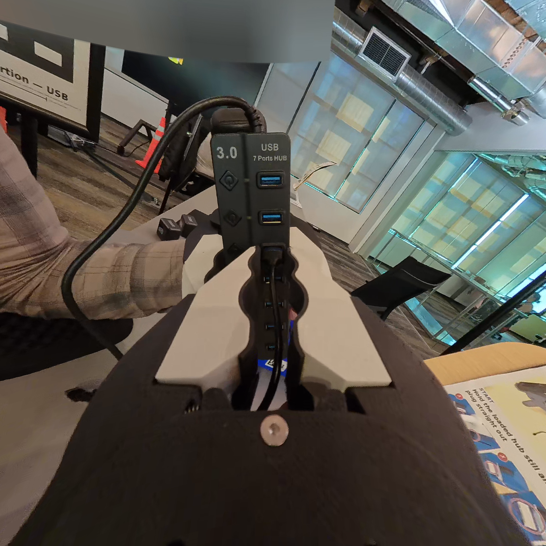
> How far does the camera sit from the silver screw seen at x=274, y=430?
52 mm.
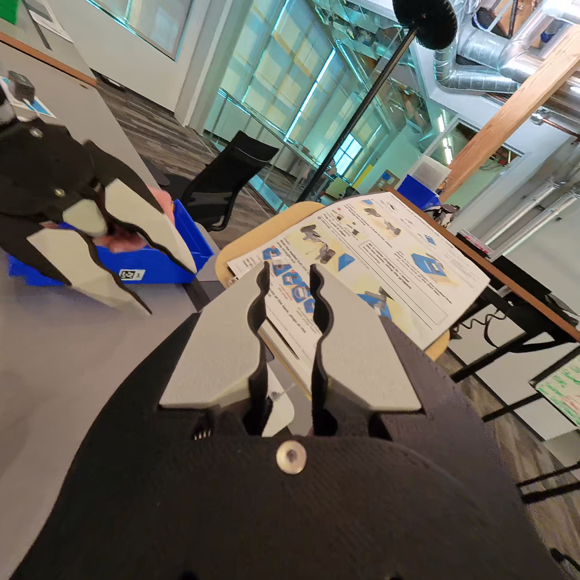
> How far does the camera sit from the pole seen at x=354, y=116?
1540 mm.
